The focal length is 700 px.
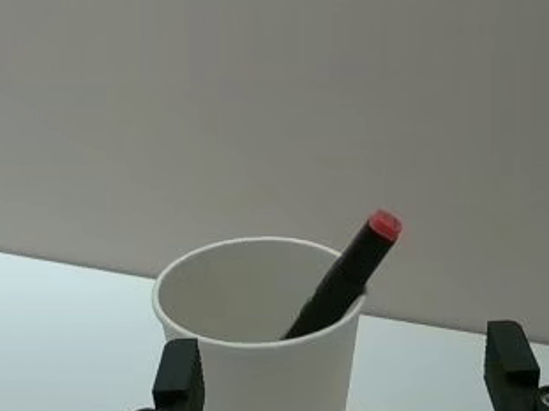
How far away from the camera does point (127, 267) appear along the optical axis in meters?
0.519

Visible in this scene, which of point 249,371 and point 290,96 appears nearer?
point 249,371

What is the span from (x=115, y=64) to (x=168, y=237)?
12.5 cm

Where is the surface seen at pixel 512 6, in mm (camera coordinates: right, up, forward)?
(124, 104, 347)

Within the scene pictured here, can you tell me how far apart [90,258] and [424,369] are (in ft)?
0.852

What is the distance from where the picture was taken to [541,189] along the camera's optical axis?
383 mm

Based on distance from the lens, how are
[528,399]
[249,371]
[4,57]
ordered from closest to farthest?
1. [528,399]
2. [249,371]
3. [4,57]

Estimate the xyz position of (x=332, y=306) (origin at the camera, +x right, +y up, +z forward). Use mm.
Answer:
(23, -39, 275)

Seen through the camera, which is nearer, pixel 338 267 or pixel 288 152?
pixel 338 267

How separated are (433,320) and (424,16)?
0.637 ft

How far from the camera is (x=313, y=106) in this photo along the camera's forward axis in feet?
1.352

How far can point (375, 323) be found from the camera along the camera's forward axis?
1.461 ft

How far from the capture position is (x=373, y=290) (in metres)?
0.453

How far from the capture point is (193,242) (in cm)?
48.9

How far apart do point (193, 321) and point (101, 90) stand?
0.211 meters

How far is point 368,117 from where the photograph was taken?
15.84 inches

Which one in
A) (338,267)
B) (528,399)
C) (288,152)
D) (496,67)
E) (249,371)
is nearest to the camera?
(528,399)

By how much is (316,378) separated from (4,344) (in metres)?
0.251

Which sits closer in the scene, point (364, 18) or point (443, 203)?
point (364, 18)

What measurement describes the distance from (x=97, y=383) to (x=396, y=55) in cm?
24.7

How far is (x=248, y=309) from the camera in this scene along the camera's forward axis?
0.326 meters

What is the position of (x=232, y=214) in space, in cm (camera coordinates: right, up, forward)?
(-2.7, -0.5, 46.7)

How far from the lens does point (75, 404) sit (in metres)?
0.388
